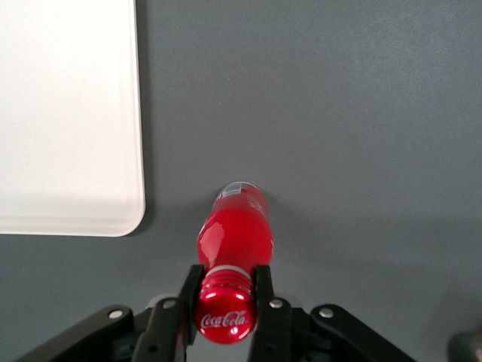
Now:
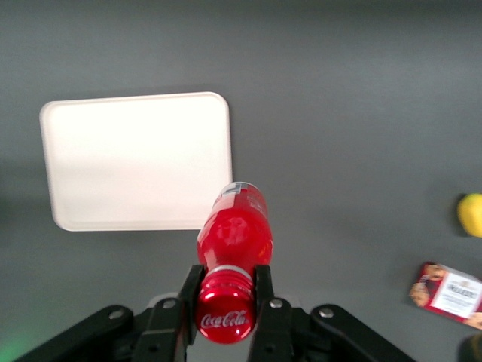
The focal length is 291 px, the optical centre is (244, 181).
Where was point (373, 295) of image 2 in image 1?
out of view
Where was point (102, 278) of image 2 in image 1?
out of view
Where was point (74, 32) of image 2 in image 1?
out of view
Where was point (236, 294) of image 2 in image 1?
moved
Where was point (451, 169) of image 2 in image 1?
out of view
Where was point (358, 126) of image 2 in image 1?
[407, 44]
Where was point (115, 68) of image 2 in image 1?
out of view
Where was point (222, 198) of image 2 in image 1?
moved
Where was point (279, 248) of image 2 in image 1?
hidden
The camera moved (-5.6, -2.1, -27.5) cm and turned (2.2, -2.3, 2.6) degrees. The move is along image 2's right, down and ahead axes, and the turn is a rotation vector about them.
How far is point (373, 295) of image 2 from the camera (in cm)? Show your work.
Same point in image 1: out of view, so can't triangulate
Estimated depth: about 58.2 cm
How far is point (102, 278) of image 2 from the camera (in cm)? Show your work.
Same point in image 1: out of view, so can't triangulate
Estimated depth: about 61.5 cm
